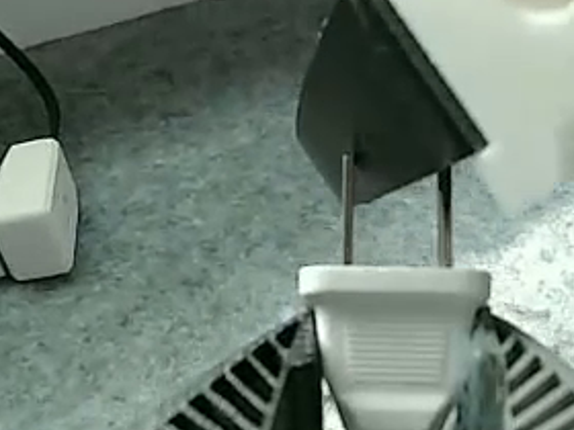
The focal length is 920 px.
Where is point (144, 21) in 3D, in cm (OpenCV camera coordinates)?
(-7.5, -10.3, 50.5)

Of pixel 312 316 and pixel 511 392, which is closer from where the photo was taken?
pixel 511 392

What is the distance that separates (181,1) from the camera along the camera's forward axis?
512 millimetres

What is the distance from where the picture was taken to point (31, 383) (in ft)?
0.978

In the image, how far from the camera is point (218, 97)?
450mm

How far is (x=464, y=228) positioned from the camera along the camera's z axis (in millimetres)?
360

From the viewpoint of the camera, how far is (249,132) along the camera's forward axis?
1.387 ft

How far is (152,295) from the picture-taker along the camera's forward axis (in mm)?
330

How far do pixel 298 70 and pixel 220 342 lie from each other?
20.3cm

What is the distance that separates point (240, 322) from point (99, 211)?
0.088 m

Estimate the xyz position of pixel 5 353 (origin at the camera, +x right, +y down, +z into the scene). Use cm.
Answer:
(-8.9, 4.4, 30.9)

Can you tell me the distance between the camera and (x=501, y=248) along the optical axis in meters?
0.349

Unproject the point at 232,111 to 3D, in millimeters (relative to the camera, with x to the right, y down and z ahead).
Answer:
(-25, -49, 439)

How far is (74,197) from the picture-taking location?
0.357 meters

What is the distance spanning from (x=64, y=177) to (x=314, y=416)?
0.248 metres

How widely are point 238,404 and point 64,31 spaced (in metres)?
0.401

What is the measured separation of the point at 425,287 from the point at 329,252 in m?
0.219

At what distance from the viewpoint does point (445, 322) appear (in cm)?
12.5

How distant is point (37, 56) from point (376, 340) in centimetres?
39.5
